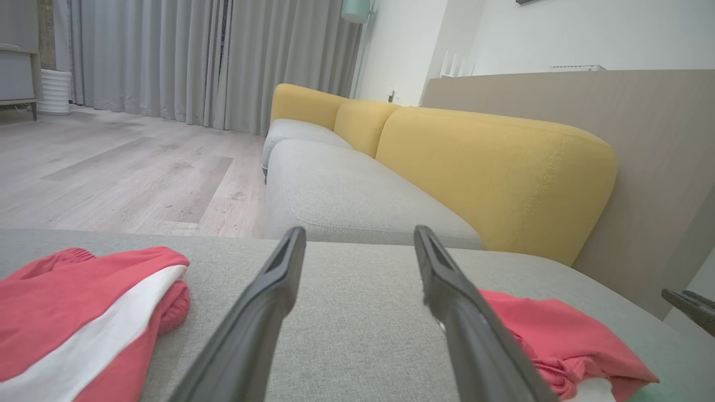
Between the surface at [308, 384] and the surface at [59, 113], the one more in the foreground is the surface at [308, 384].
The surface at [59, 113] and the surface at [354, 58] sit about 10 feet from each other.
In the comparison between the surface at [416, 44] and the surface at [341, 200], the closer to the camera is the surface at [341, 200].
